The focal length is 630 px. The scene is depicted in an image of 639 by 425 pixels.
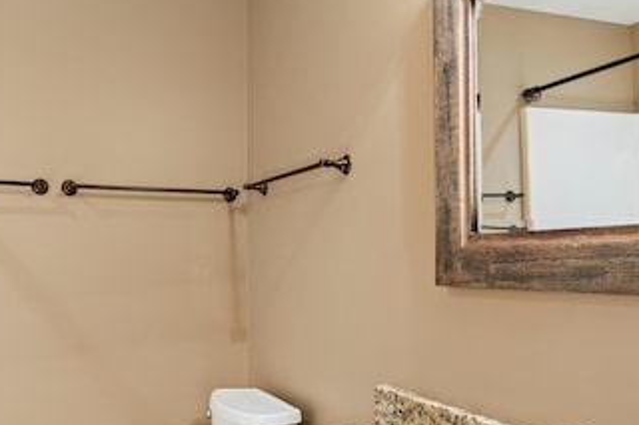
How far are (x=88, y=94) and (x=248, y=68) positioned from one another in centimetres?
65

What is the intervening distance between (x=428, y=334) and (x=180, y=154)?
135 cm

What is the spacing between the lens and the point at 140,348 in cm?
231

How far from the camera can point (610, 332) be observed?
108 centimetres

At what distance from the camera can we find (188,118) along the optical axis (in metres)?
2.49

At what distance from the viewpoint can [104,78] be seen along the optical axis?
234 centimetres

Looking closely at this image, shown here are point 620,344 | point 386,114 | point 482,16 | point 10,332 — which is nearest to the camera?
point 620,344

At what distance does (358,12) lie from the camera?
1.82 metres

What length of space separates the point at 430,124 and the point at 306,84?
0.69 meters

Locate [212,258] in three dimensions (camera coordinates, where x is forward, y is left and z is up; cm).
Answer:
(247, 43, -18)

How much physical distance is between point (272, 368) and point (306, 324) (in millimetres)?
330

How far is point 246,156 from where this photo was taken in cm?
257

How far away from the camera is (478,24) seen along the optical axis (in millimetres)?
1376

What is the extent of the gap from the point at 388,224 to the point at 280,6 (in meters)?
1.07

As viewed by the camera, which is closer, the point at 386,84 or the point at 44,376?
the point at 386,84

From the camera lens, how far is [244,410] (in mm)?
1956

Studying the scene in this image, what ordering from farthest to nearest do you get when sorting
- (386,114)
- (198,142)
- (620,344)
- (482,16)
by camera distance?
(198,142) → (386,114) → (482,16) → (620,344)

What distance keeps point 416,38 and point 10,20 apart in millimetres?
1487

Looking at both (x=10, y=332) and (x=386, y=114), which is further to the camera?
(x=10, y=332)

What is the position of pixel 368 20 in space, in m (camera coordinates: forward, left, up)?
(1.77, -0.12, 0.51)

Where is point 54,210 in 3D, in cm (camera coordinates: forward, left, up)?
(221, 96, 1)

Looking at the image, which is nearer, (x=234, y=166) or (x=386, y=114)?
(x=386, y=114)

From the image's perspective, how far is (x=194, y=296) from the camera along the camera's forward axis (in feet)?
7.97
